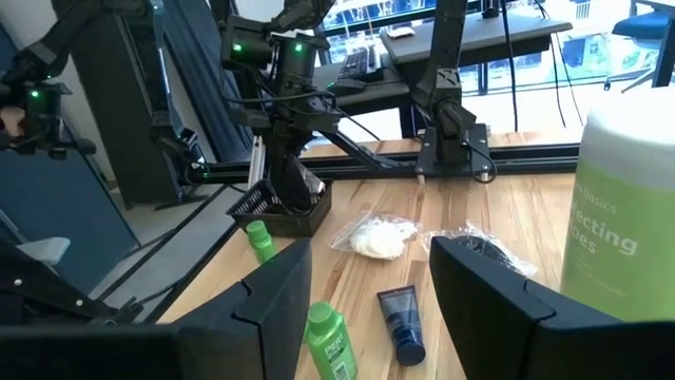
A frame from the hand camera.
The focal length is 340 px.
Direction to move the gripper sideways, away from the green bottle seen at (x=329, y=343): right.
Pushing the green bottle seen at (x=329, y=343) to the black basket seen at (x=282, y=223) moves it, in depth from the camera, farther
Vertical direction of the black basket seen at (x=282, y=223) from the green bottle seen at (x=329, y=343) in the frame: up
Side of the black basket seen at (x=282, y=223) the gripper is on (as seen in the image): right
